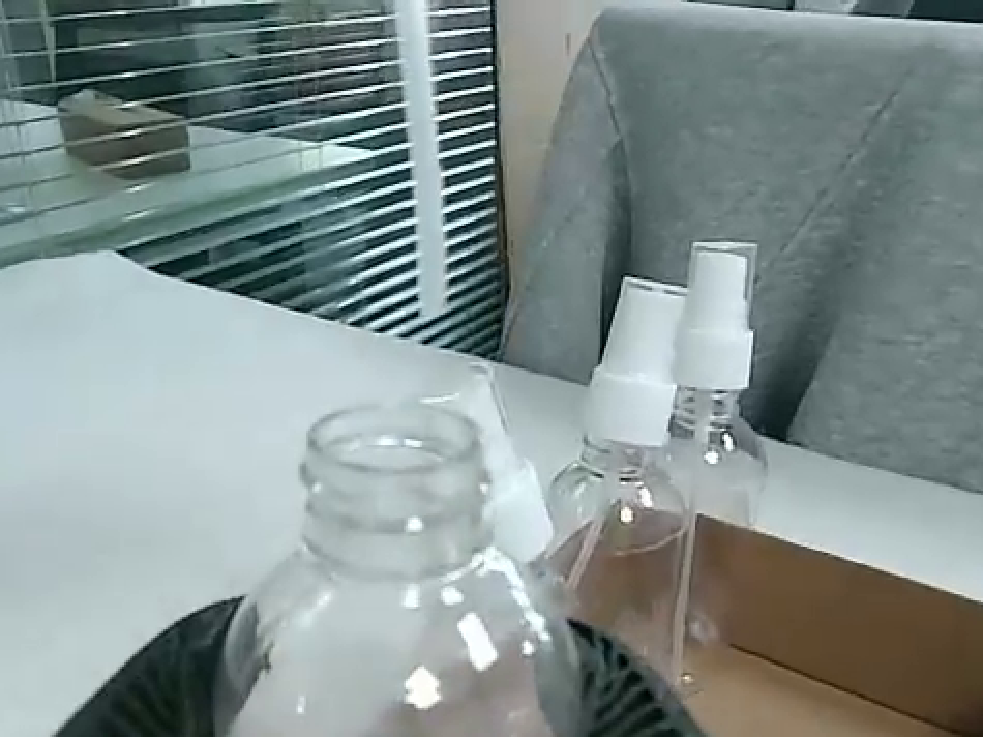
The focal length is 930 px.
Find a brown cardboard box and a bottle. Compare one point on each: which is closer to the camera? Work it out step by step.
Brown cardboard box: at (874, 704), depth ≈ 31.0 cm
Bottle: at (617, 506), depth ≈ 24.9 cm
Compare the depths: 24.9 < 31.0
Closer to the camera: bottle
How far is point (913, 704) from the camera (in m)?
0.30
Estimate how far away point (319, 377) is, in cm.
57.3
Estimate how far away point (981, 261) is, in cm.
37.9
